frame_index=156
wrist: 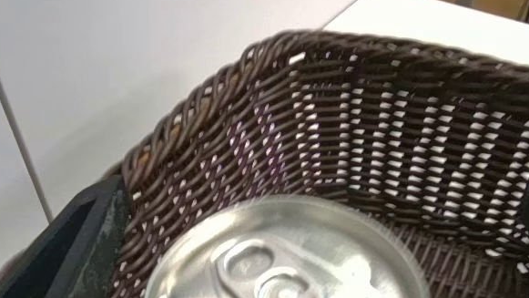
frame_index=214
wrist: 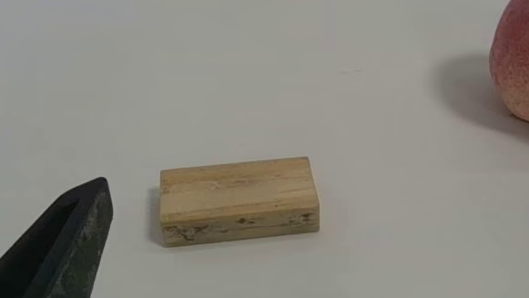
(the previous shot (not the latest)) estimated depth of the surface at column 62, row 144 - 338 mm.
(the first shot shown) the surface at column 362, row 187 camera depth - 360 mm.
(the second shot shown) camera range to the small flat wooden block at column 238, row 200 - 225 mm.
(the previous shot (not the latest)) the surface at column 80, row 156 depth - 353 mm.
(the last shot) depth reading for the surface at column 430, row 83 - 307 mm.
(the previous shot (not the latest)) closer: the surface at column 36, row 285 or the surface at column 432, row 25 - The surface at column 36, row 285.
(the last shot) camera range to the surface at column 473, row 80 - 307 mm.
